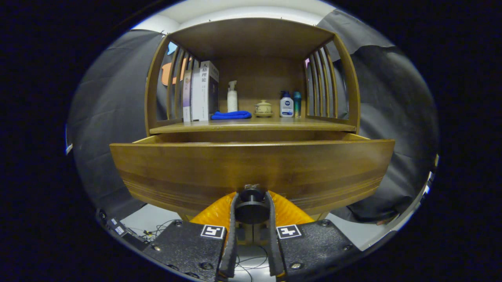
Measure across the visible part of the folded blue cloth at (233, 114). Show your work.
True span: about 14.1 cm
Edges: (212, 115), (251, 114)
Span in pixels = sqrt((251 - 212)^2 + (115 - 114)^2) = 39 px
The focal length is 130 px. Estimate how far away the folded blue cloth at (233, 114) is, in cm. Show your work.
Distance from the camera = focal length * true span / span in pixels = 130 * 14.1 / 39 = 47.0 cm
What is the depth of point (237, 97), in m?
0.552
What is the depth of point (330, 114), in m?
0.373
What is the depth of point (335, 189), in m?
0.158
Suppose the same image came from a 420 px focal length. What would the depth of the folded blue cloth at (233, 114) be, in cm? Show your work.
Distance from the camera = focal length * true span / span in pixels = 420 * 14.1 / 39 = 151.8 cm
